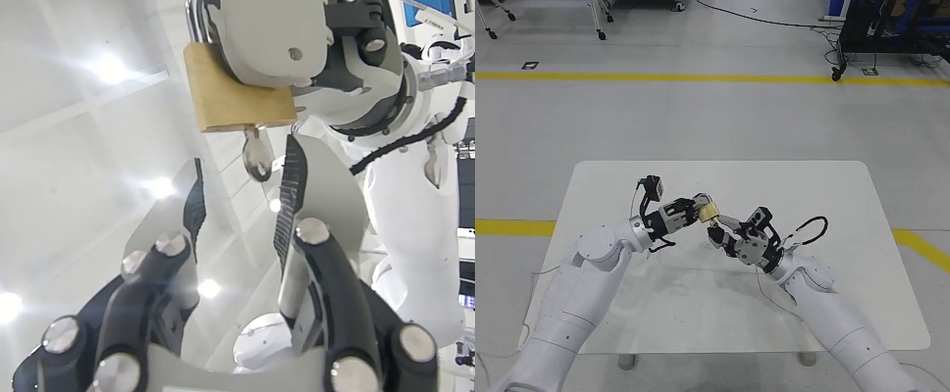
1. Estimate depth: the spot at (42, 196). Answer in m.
2.62 m
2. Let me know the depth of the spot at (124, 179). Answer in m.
3.16 m
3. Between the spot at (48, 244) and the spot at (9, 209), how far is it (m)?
0.42 m
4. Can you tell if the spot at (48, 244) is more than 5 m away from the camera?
nope
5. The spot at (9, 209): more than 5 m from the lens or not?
nope
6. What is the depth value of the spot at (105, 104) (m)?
2.98 m
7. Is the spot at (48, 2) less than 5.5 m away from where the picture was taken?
yep
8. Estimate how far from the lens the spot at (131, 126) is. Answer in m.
3.20 m
